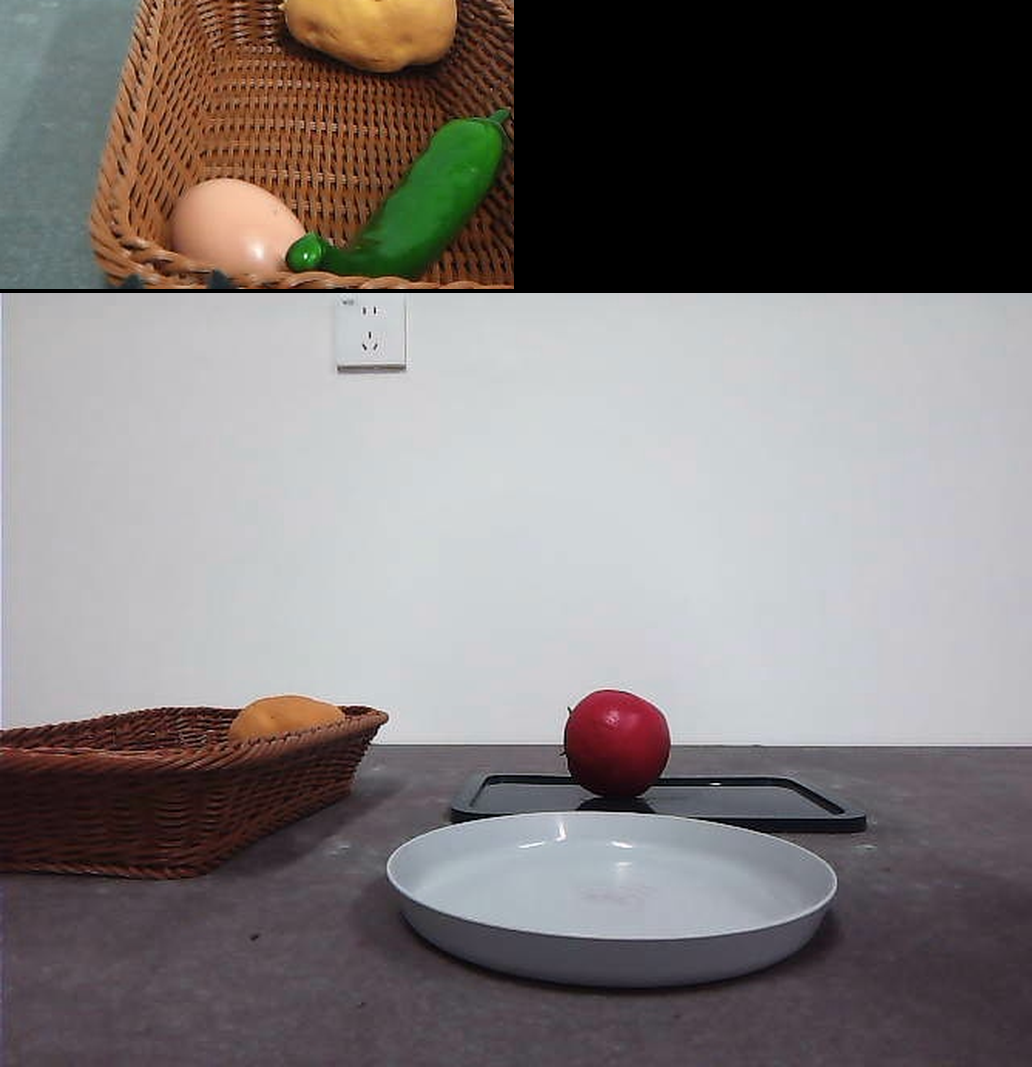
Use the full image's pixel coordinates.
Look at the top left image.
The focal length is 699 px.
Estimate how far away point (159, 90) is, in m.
0.30
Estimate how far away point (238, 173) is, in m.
0.33
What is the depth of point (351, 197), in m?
0.32
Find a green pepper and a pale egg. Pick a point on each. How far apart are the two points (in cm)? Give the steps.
Green pepper: at (420, 203), depth ≈ 27.2 cm
Pale egg: at (235, 226), depth ≈ 24.1 cm
Difference in the image plane ≈ 7.4 cm
Depth difference = 27.2 − 24.1 = 3.1 cm
Total distance = √(difference in the image plane² + depth difference²) = √(7.4² + 3.1²) = 8.0 cm
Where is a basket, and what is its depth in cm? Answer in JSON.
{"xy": [181, 64], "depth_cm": 35.2}
